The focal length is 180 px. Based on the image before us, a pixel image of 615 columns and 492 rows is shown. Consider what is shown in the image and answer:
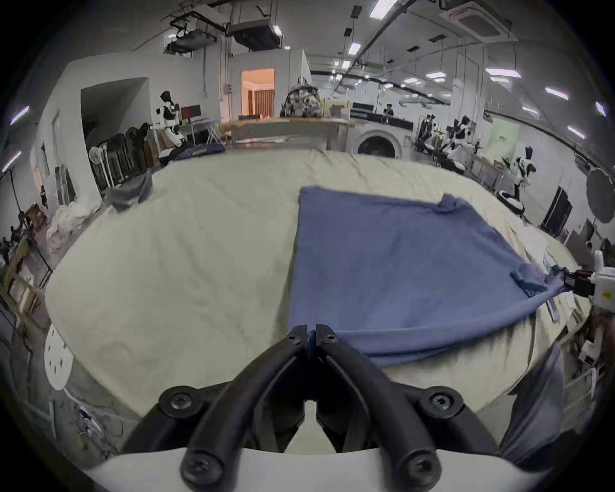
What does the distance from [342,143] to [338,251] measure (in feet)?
4.604

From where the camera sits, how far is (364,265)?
11.32 inches

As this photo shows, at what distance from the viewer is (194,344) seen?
169 millimetres

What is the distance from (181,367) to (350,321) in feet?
0.695

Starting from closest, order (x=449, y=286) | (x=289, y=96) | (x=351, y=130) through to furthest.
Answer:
(x=449, y=286) → (x=289, y=96) → (x=351, y=130)

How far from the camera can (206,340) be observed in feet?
0.577

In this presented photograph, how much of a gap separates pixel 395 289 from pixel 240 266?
0.240 metres

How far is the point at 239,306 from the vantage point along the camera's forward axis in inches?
8.56

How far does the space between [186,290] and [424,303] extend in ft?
1.157

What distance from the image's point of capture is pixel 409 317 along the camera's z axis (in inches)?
8.41

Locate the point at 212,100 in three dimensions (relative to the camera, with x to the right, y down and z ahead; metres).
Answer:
(-2.925, -4.507, 3.919)

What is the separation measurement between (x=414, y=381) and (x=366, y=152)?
5.434 ft

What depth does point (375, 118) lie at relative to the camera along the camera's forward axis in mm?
1180

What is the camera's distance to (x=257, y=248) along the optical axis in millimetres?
301

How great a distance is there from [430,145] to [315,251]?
24.422ft

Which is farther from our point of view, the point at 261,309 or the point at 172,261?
the point at 172,261

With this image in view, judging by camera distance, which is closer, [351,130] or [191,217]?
[191,217]

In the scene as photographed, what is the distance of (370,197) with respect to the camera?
46.6cm

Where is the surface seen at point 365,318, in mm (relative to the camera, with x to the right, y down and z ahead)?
(75, 92, 215)

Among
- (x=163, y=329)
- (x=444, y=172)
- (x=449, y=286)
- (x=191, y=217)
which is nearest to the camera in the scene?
(x=163, y=329)

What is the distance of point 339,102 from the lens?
564.6cm

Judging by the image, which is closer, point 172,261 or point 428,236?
point 172,261

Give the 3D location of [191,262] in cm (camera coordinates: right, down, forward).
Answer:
(-19.3, 2.6, 26.2)
